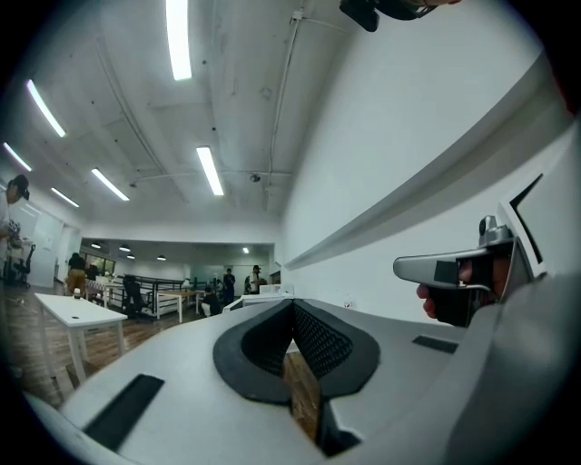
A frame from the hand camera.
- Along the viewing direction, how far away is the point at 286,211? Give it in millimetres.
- The depth is 3057 mm.
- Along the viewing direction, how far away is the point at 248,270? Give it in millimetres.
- The depth is 5117 mm.
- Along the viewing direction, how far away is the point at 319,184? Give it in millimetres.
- The depth is 1401 mm.
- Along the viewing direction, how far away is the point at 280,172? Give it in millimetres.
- The depth is 2524 mm.
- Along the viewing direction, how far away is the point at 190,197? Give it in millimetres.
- The depth is 3264 mm.
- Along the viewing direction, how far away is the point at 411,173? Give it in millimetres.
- The depth is 453 mm.
